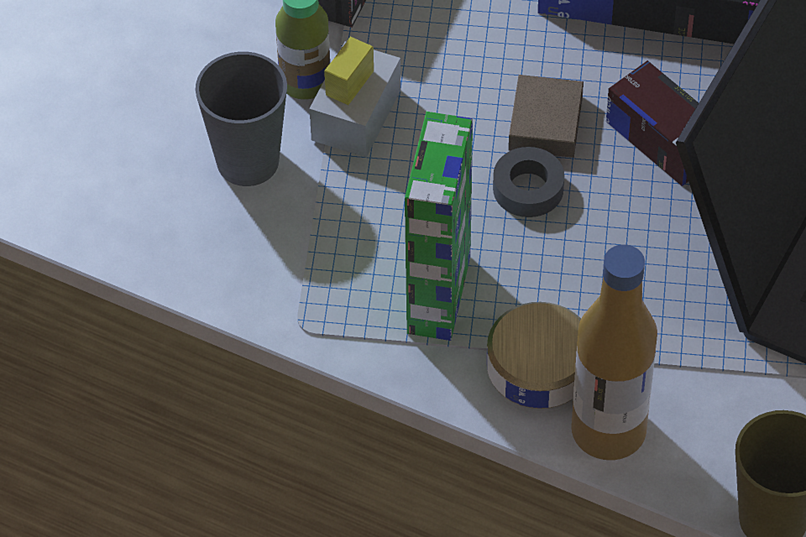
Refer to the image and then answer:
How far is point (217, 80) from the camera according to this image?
94.06 inches

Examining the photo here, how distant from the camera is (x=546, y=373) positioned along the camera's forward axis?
89.34 inches

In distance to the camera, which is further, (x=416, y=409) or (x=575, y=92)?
(x=575, y=92)

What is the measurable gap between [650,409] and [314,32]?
0.431 metres

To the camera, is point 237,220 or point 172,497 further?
point 172,497

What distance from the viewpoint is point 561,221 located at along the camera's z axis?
239.8cm

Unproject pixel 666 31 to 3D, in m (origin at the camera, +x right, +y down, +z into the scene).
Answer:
(0.230, -0.208, 2.511)

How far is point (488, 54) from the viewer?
98.52 inches

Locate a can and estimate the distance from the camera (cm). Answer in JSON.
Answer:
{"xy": [534, 354], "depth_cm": 228.0}

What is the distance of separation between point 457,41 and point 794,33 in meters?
0.342

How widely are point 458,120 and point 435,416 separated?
24.4cm

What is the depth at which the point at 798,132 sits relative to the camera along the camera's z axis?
91.83 inches

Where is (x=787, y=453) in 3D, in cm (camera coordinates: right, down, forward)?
(29.6, 14.3, 220.8)

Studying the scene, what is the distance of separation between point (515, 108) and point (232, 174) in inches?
9.71

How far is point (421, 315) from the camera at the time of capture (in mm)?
2307

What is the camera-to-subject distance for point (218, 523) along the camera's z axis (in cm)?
293.3

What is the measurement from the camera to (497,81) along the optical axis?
8.151 ft

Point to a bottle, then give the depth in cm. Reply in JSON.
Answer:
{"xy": [614, 362], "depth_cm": 215.3}

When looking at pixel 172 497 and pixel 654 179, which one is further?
pixel 172 497
